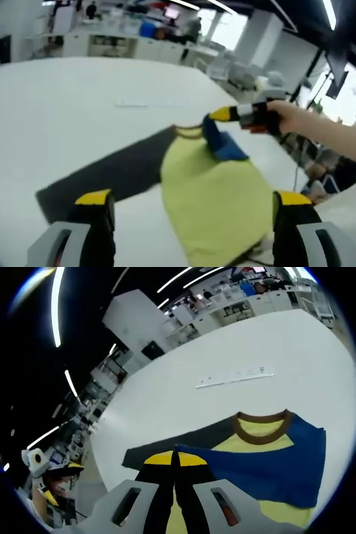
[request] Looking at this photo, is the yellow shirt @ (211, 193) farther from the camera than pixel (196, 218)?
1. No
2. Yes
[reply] 2
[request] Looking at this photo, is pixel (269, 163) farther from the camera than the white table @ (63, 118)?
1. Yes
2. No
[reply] 1
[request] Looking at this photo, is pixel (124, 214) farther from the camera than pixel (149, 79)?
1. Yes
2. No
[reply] 2
